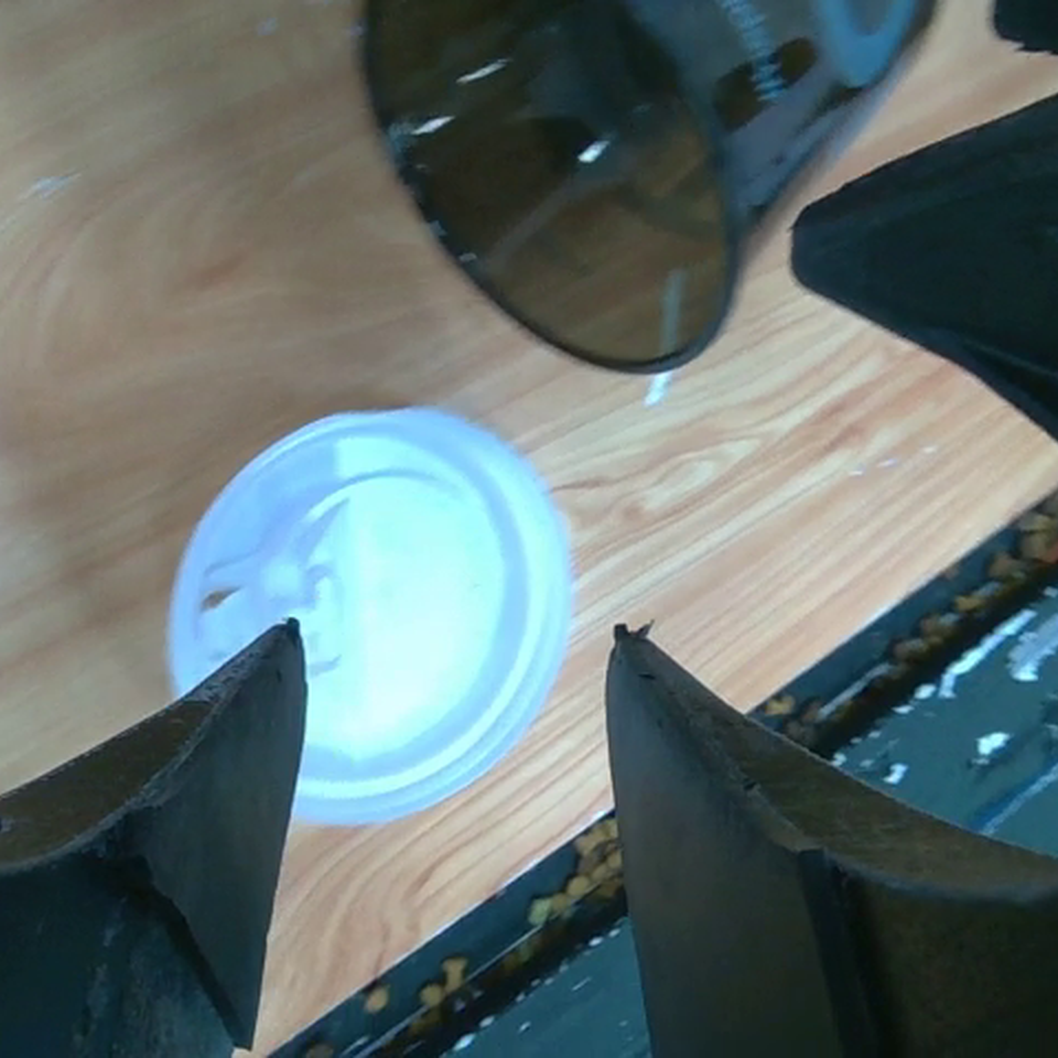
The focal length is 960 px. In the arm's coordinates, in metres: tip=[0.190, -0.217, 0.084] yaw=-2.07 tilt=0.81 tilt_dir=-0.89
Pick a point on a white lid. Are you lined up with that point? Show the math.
White lid: pixel (380, 534)
Spot straight below the gripper: (337, 567)
Gap right in the image ≈ 0.010 m
Gap up in the image ≈ 0.008 m
Image right, in the arm's axes = (cos(yaw), sin(yaw)) = (cos(-2.07), sin(-2.07)) = (-0.479, -0.878)
Image up, in the arm's axes = (-sin(yaw), cos(yaw)) = (0.878, -0.479)
Move = gap right × image right + gap up × image up = 0.010 × (-0.479, -0.878) + 0.008 × (0.878, -0.479) = (0.002, -0.013) m
Target = tip + move = (0.190, -0.217) + (0.002, -0.013) = (0.192, -0.230) m
Length of the move = √(0.002² + (-0.013)²) = 0.013 m
Lined up (within 0.02 m)? 0.013 < 0.02, so yes
